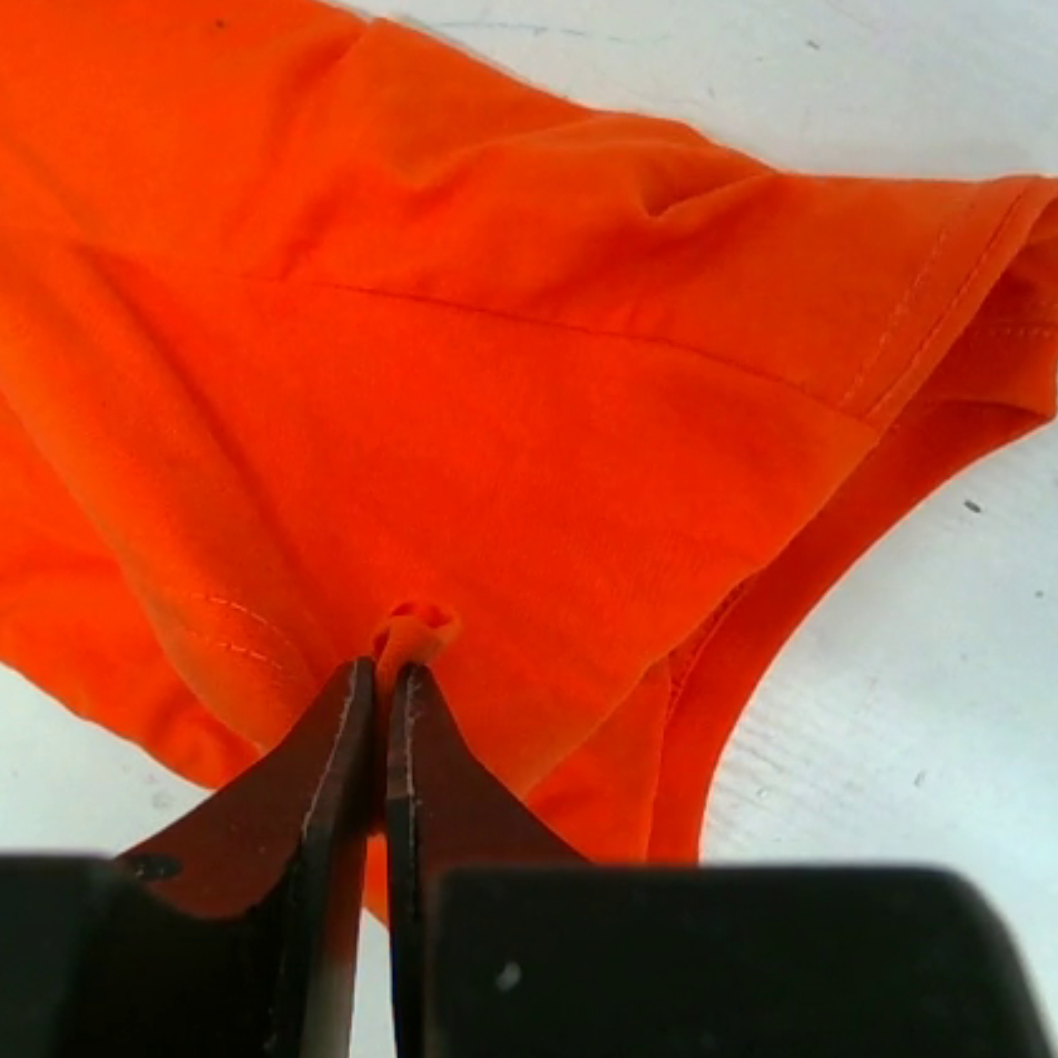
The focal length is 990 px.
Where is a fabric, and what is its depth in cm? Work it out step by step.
Position in the image: (179, 322)
Edges: (188, 775), (383, 21)
Apparent size = √((383 − 188)² + (775 − 21)²) = 779 px
True size ≈ 21.6 cm
Distance = focal length × true size / apparent size = 990 × 21.6 / 779 = 27.5 cm
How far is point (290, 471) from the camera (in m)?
0.270
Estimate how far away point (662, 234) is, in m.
0.234
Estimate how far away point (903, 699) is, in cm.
26.1
